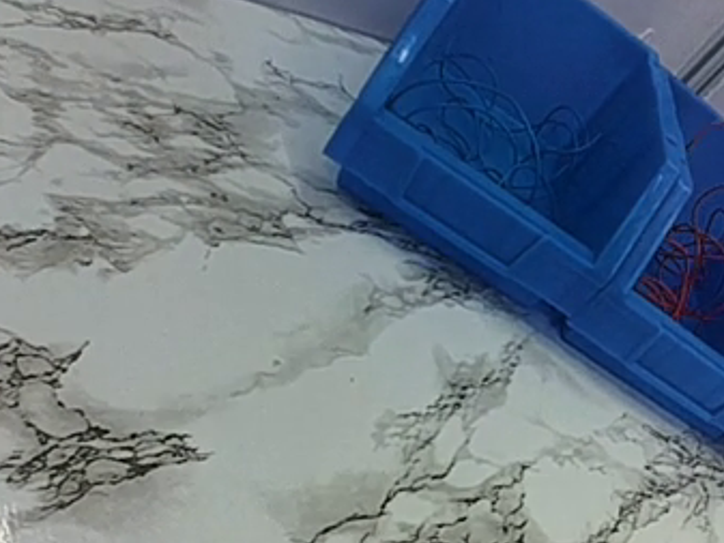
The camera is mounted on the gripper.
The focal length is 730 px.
<question>Between the surface at [87, 404] and the surface at [488, 357], what's the distance?
A: 90 mm
B: 197 mm
C: 19 mm
D: 41 mm</question>
<answer>B: 197 mm</answer>
<question>Work out how far the surface at [87, 404] is from the camera's viewpoint.
A: 233 mm
B: 565 mm
C: 363 mm
D: 150 mm</question>
<answer>A: 233 mm</answer>
<question>Please tell me the depth of the surface at [198, 33] as seen from the camera.
A: 412 mm
B: 646 mm</question>
<answer>A: 412 mm</answer>
<question>Please determine whether the surface at [697, 215] is closer to the camera than the surface at [76, 378].
A: No
B: Yes</question>
<answer>A: No</answer>
<question>Out of the surface at [488, 357] and the surface at [153, 402], which is closer in?
A: the surface at [153, 402]
B: the surface at [488, 357]</question>
<answer>A: the surface at [153, 402]</answer>
<question>Looking at this photo, what's the depth of the surface at [114, 228]?
A: 175 mm
B: 289 mm
C: 476 mm</question>
<answer>B: 289 mm</answer>
<question>In the actual world, the surface at [76, 378] is how far from the surface at [114, 228]?
A: 12 mm
B: 22 mm
C: 41 mm
D: 74 mm</question>
<answer>D: 74 mm</answer>
